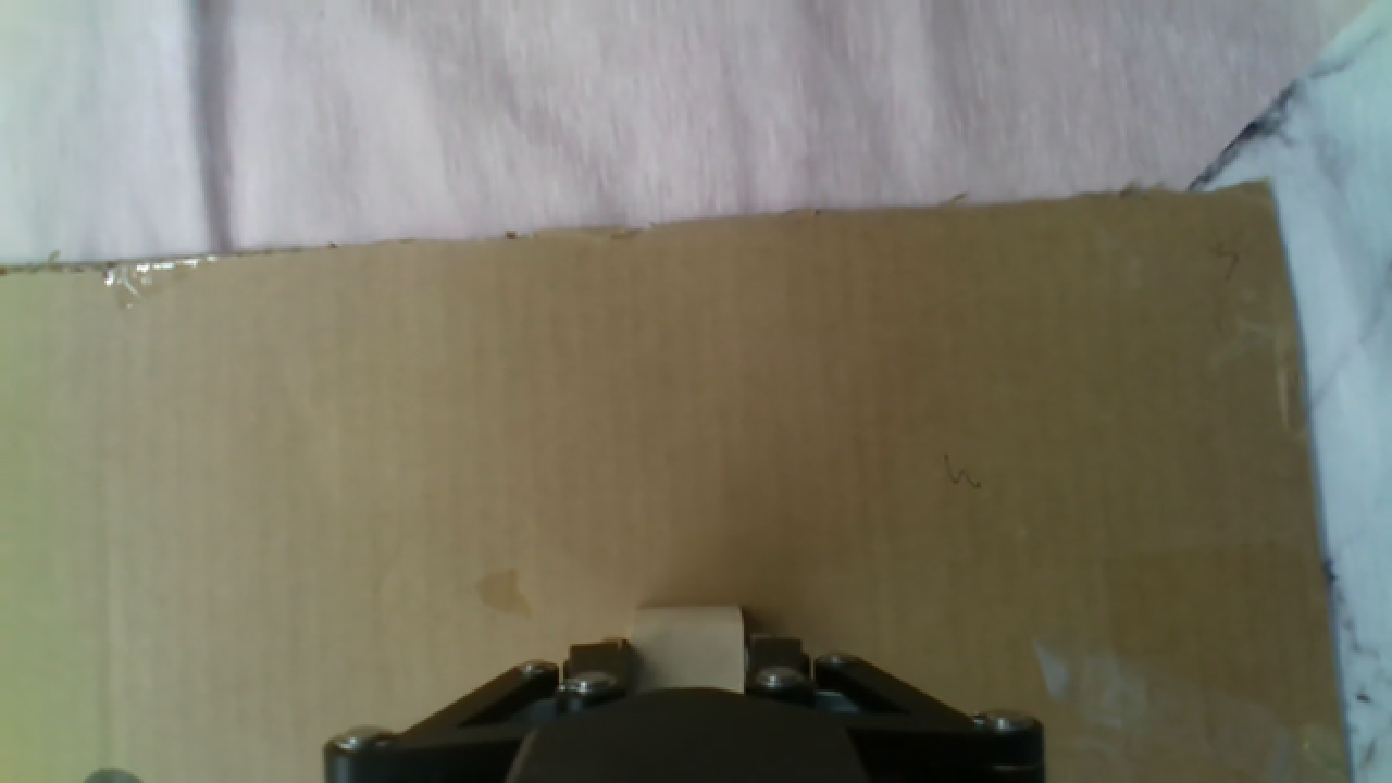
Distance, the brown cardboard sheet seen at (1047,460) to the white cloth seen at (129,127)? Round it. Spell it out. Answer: Twenty-nine centimetres.
